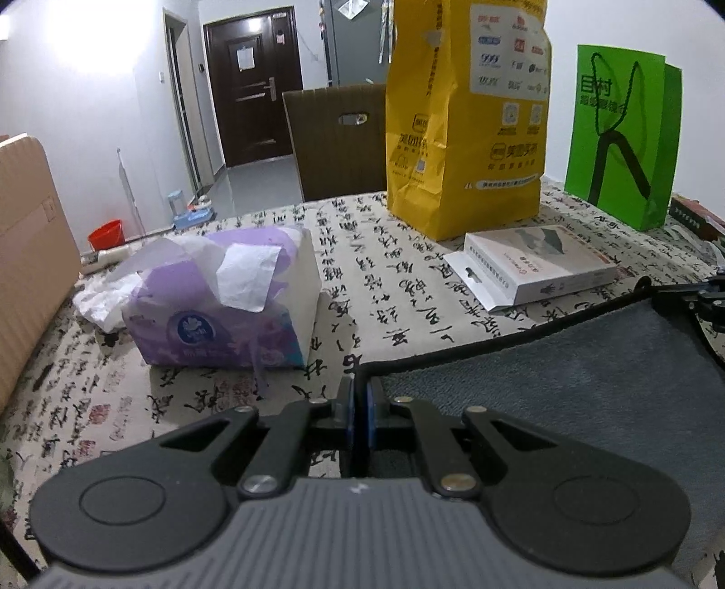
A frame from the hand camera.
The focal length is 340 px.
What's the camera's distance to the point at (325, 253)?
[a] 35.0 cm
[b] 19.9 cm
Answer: [a] 35.0 cm
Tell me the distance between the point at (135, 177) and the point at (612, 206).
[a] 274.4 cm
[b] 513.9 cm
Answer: [a] 274.4 cm
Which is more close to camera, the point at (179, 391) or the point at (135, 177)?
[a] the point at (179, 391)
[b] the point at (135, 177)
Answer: [a] the point at (179, 391)
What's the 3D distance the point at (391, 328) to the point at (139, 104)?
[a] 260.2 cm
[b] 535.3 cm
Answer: [a] 260.2 cm
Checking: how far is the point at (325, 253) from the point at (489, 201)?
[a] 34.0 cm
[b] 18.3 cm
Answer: [b] 18.3 cm
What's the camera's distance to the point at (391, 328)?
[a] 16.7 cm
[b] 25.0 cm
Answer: [b] 25.0 cm
